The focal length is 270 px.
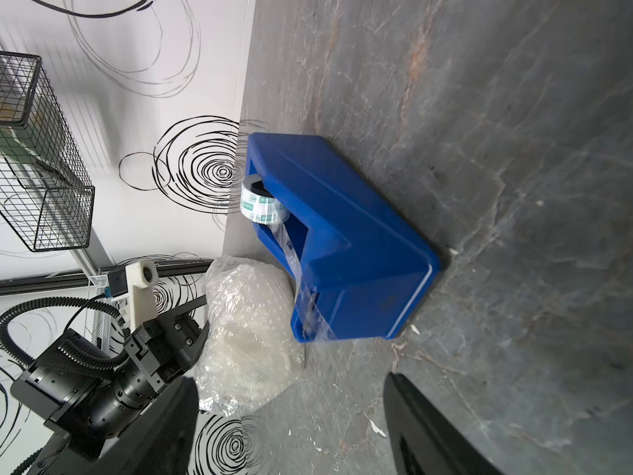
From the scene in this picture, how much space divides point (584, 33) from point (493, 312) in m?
0.091

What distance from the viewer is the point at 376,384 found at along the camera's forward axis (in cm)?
18.7

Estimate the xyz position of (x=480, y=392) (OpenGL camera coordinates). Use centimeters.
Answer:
(7.0, -6.3, -12.4)

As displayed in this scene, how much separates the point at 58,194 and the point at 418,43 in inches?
26.25

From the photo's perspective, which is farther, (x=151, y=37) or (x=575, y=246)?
(x=151, y=37)

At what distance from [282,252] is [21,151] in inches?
15.91

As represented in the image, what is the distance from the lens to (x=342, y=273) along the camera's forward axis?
0.385 ft

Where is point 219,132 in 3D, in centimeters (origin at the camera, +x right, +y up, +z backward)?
(-22.6, 22.4, -58.9)

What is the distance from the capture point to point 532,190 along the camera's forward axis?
103mm

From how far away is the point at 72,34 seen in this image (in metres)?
0.377

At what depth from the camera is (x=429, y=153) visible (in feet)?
0.457

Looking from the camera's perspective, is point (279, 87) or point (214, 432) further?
point (214, 432)

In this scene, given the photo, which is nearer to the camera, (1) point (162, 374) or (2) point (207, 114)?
(1) point (162, 374)

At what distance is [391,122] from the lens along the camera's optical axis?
0.528 ft

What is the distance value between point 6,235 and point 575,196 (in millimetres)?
1024

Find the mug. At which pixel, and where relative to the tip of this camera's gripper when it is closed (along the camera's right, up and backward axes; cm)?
(242, 341), offset (-6.5, -4.6, -16.2)

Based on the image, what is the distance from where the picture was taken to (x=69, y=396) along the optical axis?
26.4 cm

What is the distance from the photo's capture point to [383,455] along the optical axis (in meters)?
0.184
